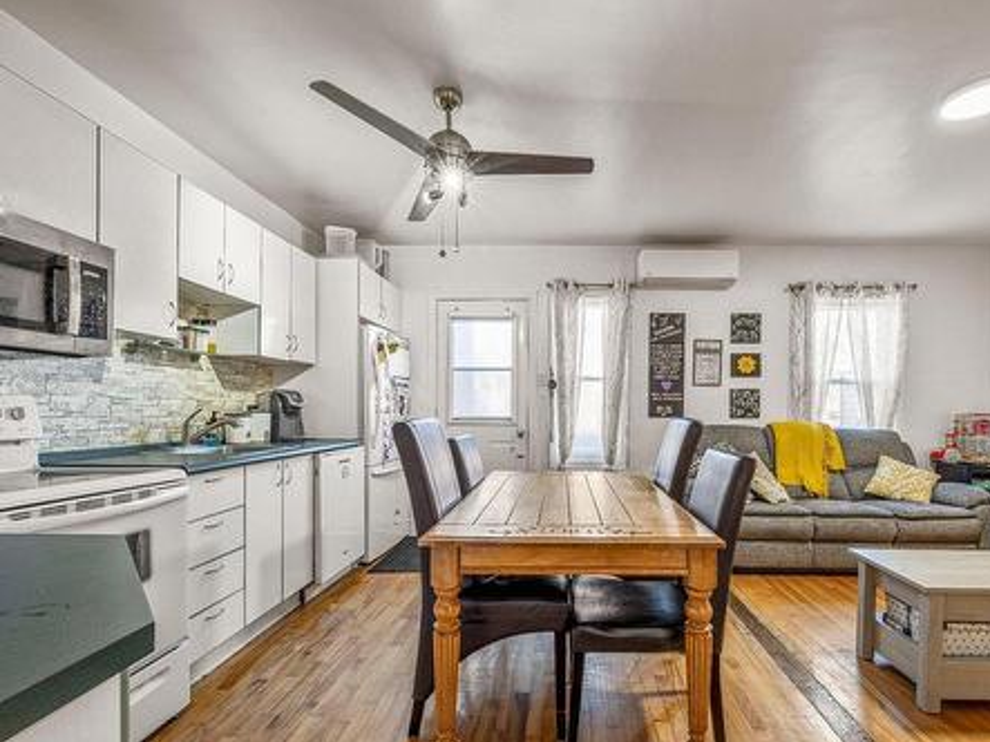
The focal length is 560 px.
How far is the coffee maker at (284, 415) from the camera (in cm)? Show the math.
Edge pixels: (286, 389), (286, 441)
Real size ~ 33.7 cm
Size in pixels = 441 - 389 = 52 px
Depth = focal length * real size / size in pixels = 560 * 33.7 / 52 = 362.9 cm
